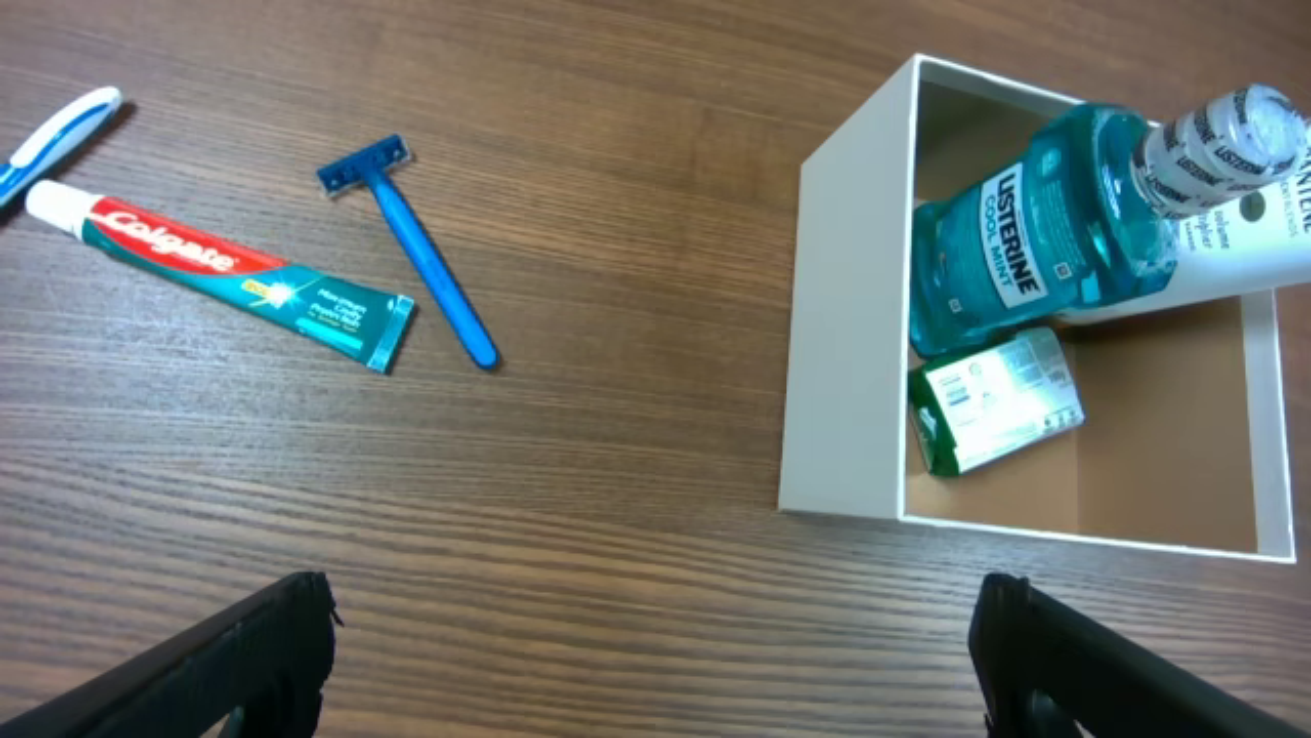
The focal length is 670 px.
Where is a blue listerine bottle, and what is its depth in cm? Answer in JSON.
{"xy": [1053, 238], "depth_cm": 25.0}
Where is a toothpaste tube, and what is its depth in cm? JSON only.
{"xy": [334, 310], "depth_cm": 28.0}
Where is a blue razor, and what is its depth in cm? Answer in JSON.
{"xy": [361, 171], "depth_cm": 29.4}
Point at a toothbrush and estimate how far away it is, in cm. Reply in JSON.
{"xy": [70, 126], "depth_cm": 27.0}
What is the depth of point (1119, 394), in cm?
35.5
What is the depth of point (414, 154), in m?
0.311
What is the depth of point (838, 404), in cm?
27.9
